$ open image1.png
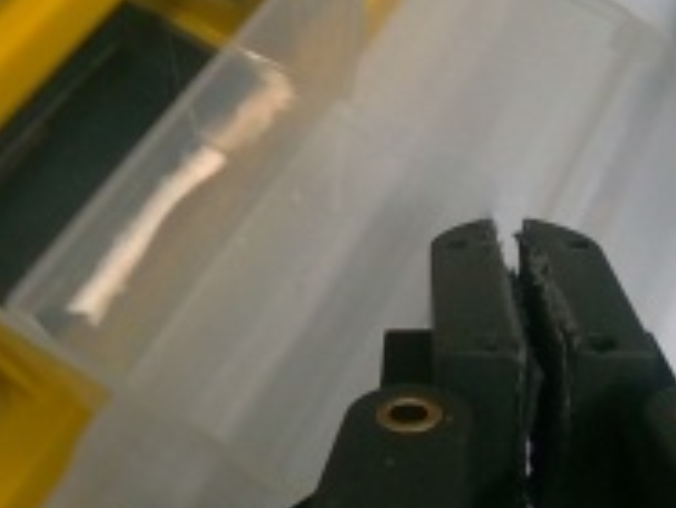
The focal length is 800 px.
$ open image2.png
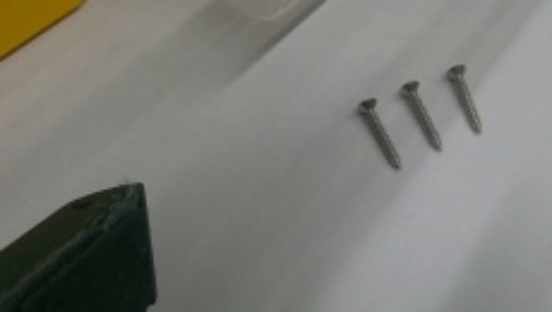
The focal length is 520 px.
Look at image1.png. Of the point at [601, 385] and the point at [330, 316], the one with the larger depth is the point at [330, 316].
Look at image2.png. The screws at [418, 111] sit 0.167 m from the camera.
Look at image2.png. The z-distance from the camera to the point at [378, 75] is 0.178 m.
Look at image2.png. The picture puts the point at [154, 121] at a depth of 0.170 m.
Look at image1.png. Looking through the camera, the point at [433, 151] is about 0.271 m away.
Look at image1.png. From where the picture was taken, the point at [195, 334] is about 0.239 m away.
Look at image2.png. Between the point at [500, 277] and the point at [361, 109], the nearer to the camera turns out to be the point at [500, 277].
